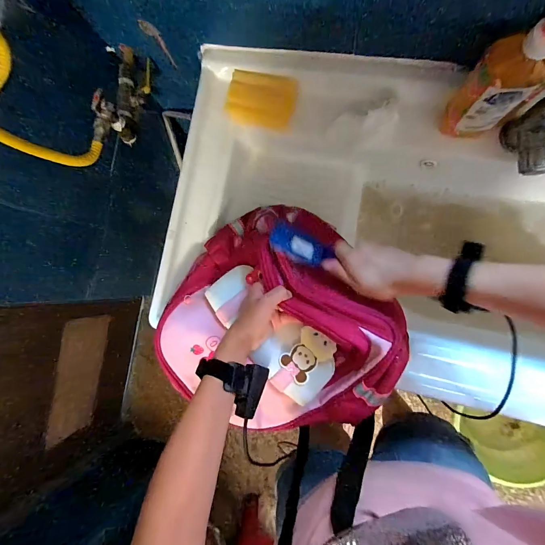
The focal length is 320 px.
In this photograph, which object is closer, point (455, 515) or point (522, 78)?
point (455, 515)

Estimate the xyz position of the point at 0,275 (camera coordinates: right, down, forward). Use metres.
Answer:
(-0.417, 0.004, 0.488)

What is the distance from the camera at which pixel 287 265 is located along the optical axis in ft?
1.50

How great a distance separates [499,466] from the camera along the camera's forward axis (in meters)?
1.19

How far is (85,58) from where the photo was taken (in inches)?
20.94

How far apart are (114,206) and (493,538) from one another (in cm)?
71.2

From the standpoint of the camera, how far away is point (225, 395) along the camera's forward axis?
1.256 ft

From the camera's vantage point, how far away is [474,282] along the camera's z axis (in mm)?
328

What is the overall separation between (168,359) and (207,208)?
25.9 cm

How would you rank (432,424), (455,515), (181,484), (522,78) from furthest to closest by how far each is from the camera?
(432,424), (522,78), (181,484), (455,515)

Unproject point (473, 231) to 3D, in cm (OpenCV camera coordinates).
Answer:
(36.2, -7.5, 57.3)

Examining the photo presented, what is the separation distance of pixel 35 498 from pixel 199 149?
92.0cm

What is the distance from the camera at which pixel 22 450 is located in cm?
75.9

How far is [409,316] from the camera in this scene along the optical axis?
0.65m

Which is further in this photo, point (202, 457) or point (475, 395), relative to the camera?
point (475, 395)

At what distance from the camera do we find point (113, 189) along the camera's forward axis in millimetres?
638

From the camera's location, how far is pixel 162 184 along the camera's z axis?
72.3cm

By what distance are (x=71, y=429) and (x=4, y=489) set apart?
18.2cm

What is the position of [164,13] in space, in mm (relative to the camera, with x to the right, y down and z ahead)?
(-176, -422, 518)

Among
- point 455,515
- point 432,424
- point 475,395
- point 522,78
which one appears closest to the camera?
point 455,515

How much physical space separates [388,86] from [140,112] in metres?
0.46

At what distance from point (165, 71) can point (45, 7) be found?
189mm
